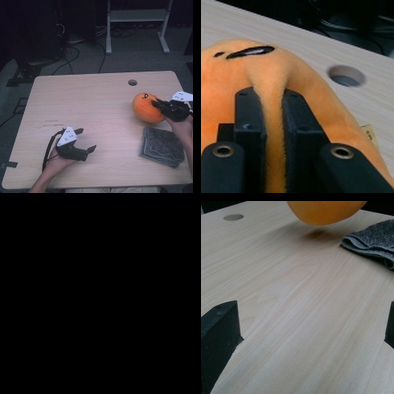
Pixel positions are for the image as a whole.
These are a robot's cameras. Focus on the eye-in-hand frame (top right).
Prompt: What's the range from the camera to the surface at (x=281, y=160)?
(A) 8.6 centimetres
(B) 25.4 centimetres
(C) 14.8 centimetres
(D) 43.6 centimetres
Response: (A)

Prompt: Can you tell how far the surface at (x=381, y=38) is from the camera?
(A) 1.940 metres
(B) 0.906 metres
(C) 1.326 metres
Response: (A)

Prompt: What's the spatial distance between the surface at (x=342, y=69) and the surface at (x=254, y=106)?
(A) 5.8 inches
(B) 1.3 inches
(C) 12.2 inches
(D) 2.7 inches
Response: (C)

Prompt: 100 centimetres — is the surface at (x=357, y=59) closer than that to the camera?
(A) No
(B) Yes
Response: (B)

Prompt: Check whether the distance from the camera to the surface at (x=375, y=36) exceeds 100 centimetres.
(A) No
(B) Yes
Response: (B)

